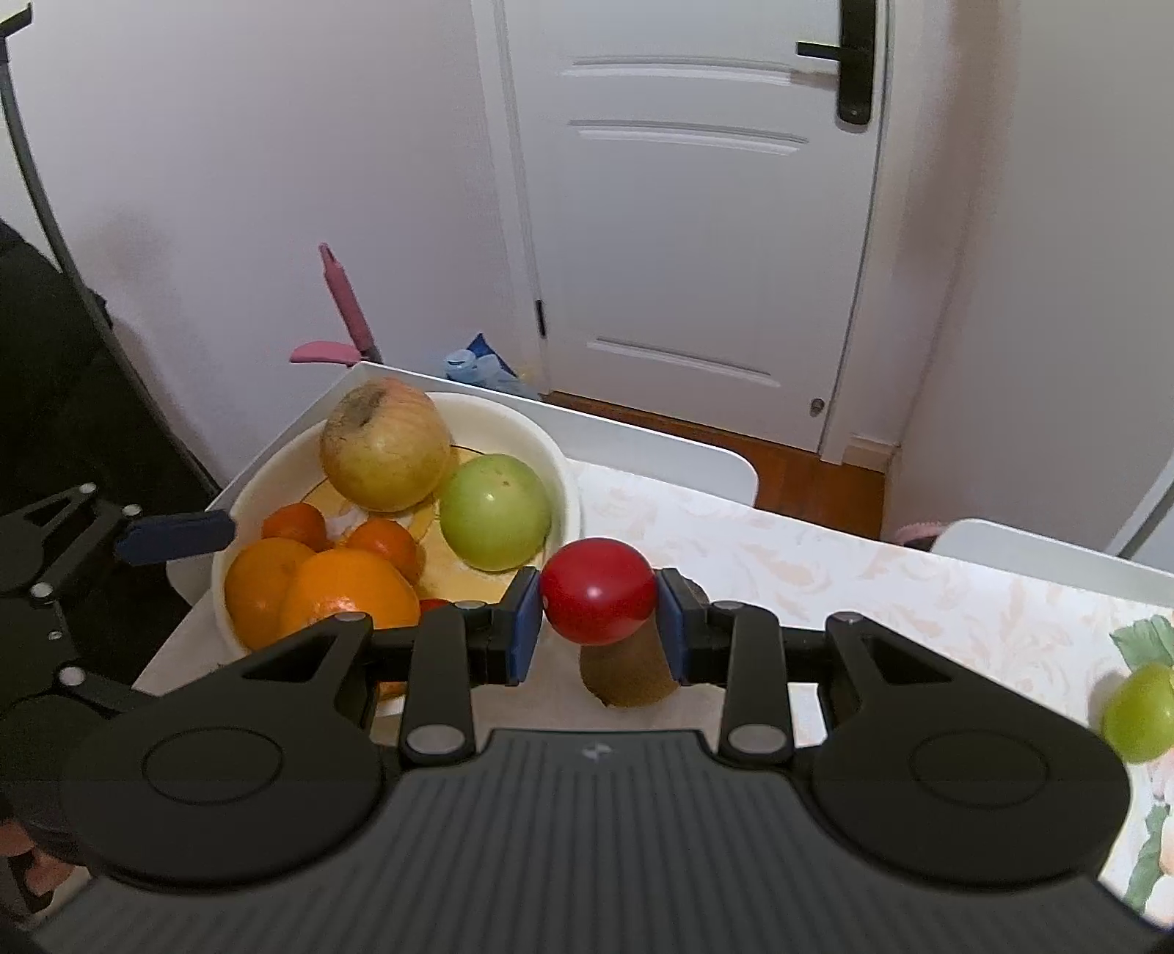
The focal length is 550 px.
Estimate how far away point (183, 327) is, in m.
0.59
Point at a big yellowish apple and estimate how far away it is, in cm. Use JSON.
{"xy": [385, 439], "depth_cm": 26.1}
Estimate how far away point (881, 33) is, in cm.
63.0
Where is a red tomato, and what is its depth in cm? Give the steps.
Location: (596, 588)
Edge pixels: (587, 539), (610, 643)
Size in the image = sqrt((610 - 587)**2 + (643 - 539)**2) = 107 px
True size ~ 2.7 cm
Depth = focal length * true size / size in the image = 550 * 2.7 / 107 = 13.9 cm
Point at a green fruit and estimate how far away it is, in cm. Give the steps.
Location: (495, 505)
Edge pixels: (495, 454), (495, 571)
Size in the image = 571 - 454 = 117 px
True size ~ 5.6 cm
Depth = focal length * true size / size in the image = 550 * 5.6 / 117 = 26.3 cm
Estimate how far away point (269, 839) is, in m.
0.04
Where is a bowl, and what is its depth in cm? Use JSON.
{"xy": [483, 425], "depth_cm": 32.2}
